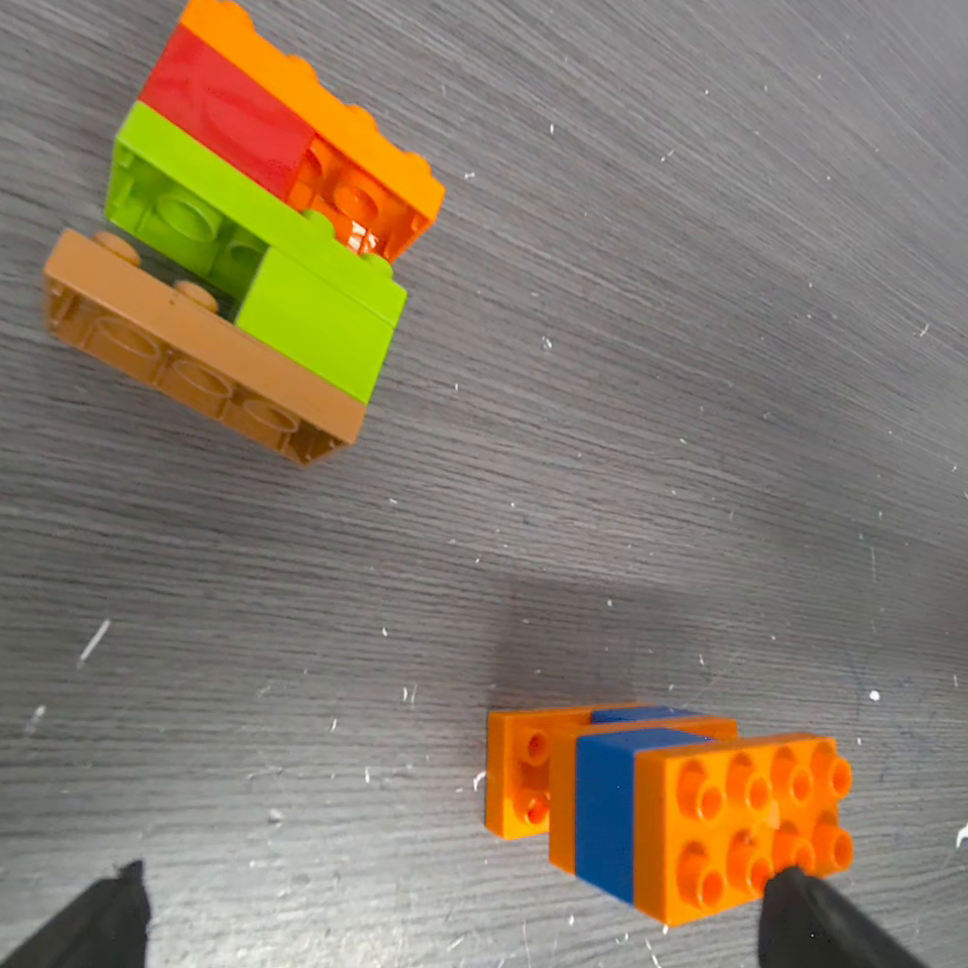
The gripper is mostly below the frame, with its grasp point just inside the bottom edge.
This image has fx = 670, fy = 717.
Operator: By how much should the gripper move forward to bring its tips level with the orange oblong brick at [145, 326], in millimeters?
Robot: 67 mm
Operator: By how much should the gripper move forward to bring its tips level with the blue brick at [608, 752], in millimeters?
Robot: 54 mm
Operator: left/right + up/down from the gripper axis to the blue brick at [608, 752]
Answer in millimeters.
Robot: 39 mm to the right and 21 mm down
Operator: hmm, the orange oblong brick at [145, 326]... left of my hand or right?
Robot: left
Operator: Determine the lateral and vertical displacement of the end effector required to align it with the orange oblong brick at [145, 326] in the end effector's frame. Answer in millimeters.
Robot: 55 mm to the left and 66 mm up
